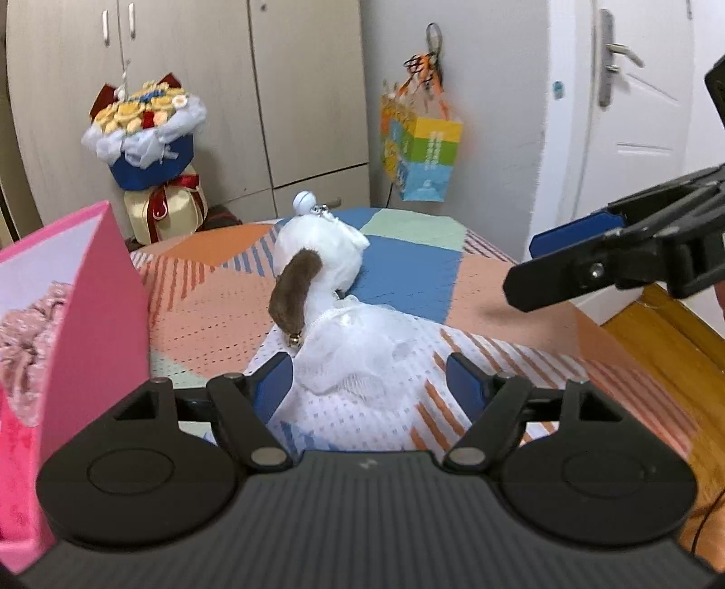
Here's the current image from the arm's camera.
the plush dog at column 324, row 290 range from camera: 9.0 in
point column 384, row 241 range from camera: 14.7 in
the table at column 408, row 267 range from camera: 12.9 in
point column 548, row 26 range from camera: 15.1 in
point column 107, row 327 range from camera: 6.4 in
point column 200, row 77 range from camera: 26.8 in
